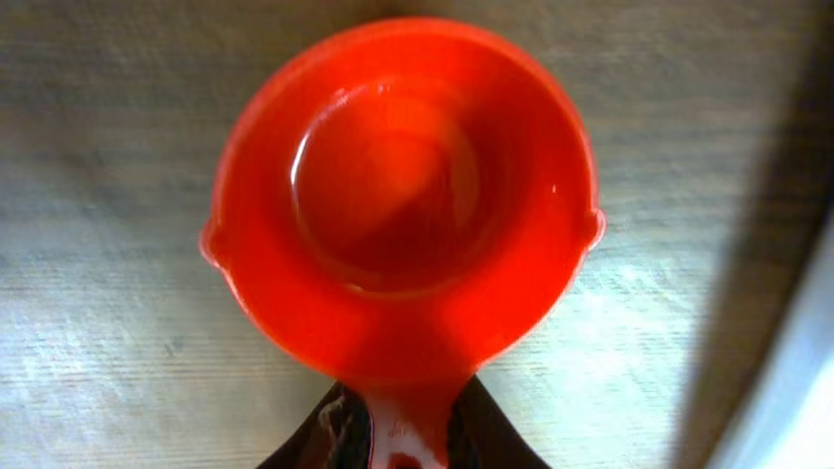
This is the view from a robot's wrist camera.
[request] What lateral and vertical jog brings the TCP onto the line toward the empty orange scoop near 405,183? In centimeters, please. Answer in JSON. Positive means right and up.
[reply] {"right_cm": -0.2, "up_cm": 4.3}
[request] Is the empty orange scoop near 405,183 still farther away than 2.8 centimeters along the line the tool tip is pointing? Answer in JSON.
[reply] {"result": false}
